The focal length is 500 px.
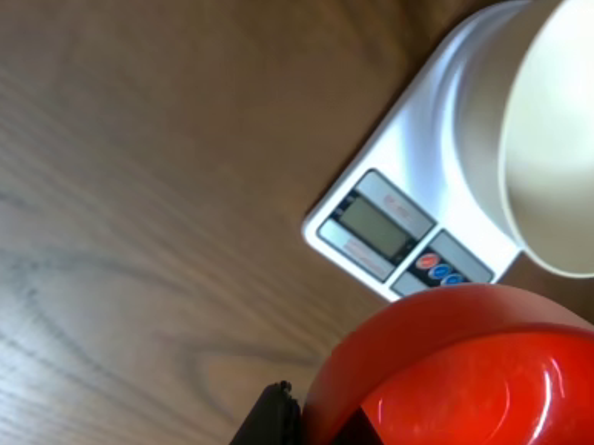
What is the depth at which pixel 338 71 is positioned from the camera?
305mm

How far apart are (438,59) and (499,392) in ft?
0.805

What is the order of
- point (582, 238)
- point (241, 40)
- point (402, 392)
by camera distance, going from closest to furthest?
point (402, 392) → point (241, 40) → point (582, 238)

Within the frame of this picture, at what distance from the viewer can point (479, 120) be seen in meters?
0.253

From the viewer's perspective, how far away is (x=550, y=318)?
80mm

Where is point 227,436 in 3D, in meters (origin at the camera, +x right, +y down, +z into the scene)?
(-0.050, 0.154, 0.354)

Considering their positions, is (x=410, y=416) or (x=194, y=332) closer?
(x=410, y=416)

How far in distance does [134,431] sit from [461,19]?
1.132 feet

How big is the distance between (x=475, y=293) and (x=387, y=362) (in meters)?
0.024

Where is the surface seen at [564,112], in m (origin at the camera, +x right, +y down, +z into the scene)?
(0.176, -0.072, 0.324)

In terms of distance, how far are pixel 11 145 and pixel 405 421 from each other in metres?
0.243

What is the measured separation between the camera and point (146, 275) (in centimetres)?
30.0

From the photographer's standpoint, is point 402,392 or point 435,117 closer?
point 402,392

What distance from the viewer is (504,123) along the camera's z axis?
0.752 feet

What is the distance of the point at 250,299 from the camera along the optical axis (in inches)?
12.92

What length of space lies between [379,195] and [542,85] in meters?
0.123

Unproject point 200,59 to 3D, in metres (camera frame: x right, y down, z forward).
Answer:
(-0.053, -0.089, 0.277)

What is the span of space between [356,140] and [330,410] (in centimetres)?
26.2

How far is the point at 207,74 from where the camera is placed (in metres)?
0.280

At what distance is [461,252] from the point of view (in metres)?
0.349

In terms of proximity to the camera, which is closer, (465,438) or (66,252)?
(465,438)

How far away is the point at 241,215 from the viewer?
1.017ft

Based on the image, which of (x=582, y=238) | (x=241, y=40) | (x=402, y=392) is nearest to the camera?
(x=402, y=392)
